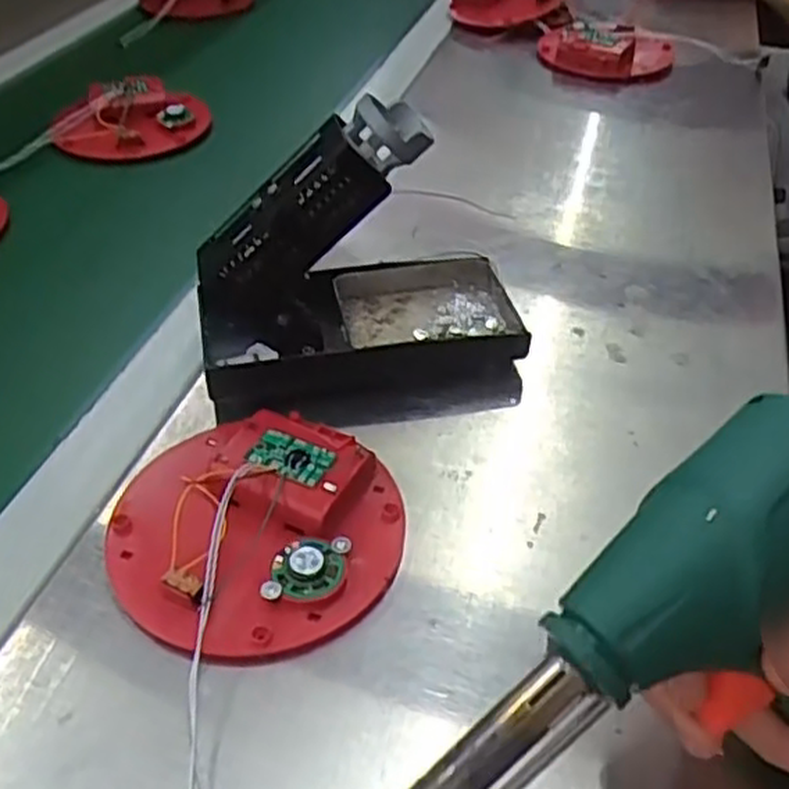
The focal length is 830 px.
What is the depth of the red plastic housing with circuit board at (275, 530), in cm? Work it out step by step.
Endpoints: (104, 537), (404, 535)
True size: about 12.5 cm
Size in pixels = sqrt((404 - 104)^2 + (537 - 535)^2) = 300 px
Depth = focal length * true size / size in pixels = 830 * 12.5 / 300 = 34.6 cm
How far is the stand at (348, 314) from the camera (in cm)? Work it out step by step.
Endpoints: (200, 332), (530, 332)
True size: about 16.1 cm
Size in pixels = 530 - 200 = 330 px
Depth = focal length * true size / size in pixels = 830 * 16.1 / 330 = 40.5 cm
